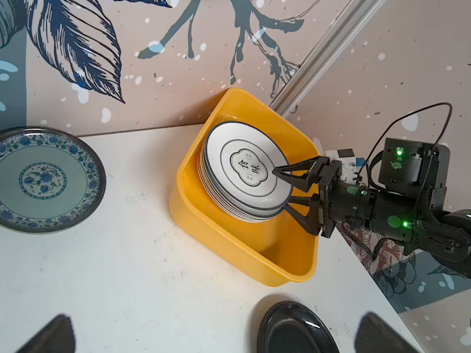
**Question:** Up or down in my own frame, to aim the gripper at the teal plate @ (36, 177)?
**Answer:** It's down.

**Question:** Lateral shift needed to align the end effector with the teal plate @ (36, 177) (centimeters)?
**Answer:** About 22.7cm to the left.

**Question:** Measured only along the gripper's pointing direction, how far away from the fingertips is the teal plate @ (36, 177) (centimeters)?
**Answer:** 27.5cm more.

